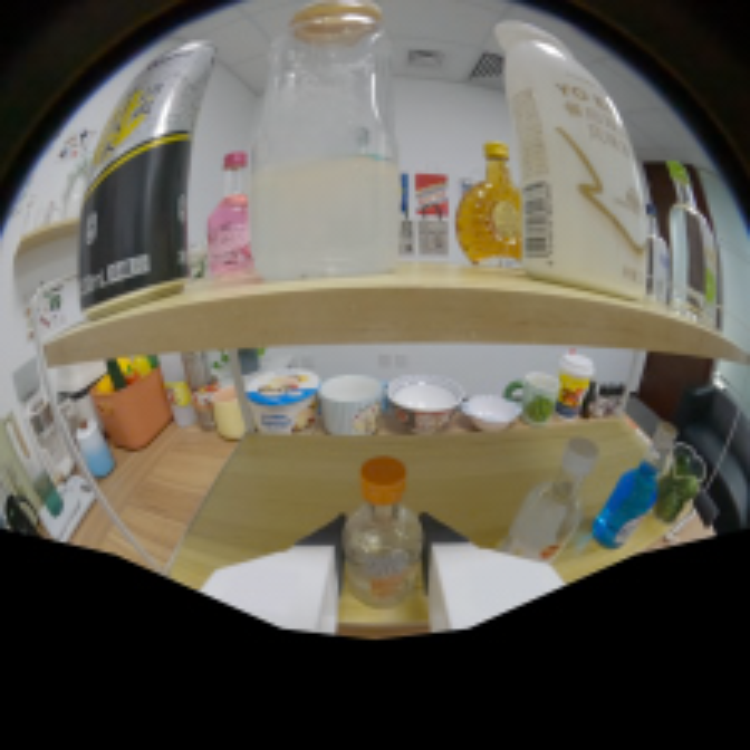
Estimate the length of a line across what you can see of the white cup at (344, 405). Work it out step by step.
Actual size ≈ 10.8 cm
Endpoints: (319, 405), (380, 405)
Apparent size = 380 - 319 = 61 px
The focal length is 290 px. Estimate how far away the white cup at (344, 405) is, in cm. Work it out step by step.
Distance = focal length · actual size / apparent size = 290 · 10.8 / 61 = 51.3 cm
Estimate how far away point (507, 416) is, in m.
0.562
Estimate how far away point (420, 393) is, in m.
0.582
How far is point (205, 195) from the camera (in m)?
1.122
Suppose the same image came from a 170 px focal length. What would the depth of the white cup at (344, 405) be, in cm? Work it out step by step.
Distance = focal length · actual size / apparent size = 170 · 10.8 / 61 = 30.1 cm
